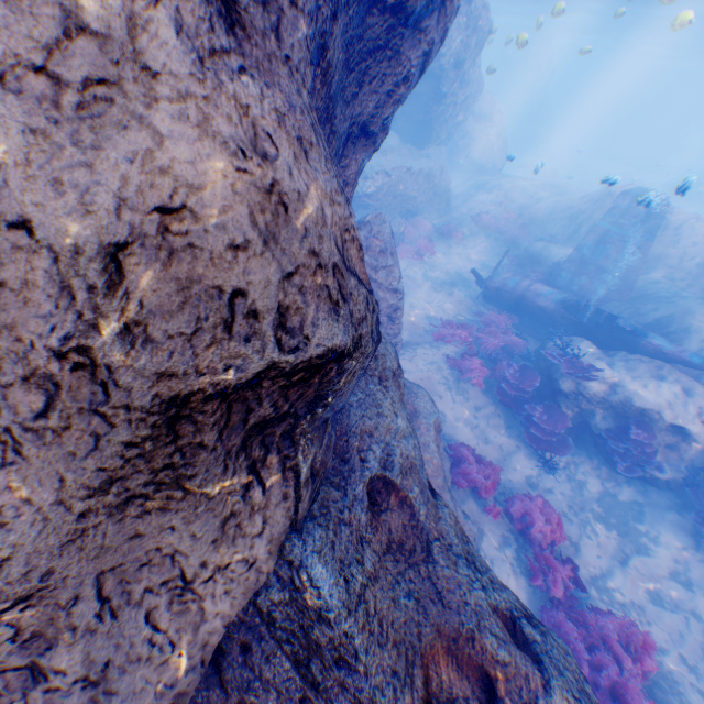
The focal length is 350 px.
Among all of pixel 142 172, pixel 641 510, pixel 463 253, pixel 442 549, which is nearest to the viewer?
pixel 142 172

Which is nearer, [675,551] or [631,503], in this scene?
[675,551]

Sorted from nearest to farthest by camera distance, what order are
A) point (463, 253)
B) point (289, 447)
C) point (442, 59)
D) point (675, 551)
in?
point (289, 447) < point (675, 551) < point (442, 59) < point (463, 253)

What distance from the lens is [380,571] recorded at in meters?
2.96

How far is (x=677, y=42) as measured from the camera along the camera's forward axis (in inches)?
1585

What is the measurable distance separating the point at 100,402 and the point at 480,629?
3350 millimetres

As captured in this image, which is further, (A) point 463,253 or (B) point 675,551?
(A) point 463,253

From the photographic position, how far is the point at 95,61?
158 cm

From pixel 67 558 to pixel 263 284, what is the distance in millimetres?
1964

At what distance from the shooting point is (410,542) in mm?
3332

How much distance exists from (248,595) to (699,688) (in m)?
9.20

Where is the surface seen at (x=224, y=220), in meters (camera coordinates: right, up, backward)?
(-0.69, 0.71, -1.91)

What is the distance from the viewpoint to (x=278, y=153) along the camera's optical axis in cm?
210

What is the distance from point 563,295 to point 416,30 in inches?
409

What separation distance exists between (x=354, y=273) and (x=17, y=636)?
3.08 metres

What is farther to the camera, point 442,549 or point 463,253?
point 463,253

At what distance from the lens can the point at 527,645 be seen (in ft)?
10.2

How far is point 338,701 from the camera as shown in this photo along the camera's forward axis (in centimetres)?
239

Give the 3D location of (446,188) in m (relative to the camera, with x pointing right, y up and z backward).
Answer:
(5.32, 9.24, -19.92)

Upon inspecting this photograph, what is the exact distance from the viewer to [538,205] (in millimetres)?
20094

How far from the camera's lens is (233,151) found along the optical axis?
1.91m

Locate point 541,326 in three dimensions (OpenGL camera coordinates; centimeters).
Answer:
(706, 96, -1309)

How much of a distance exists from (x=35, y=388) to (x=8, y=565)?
104 cm
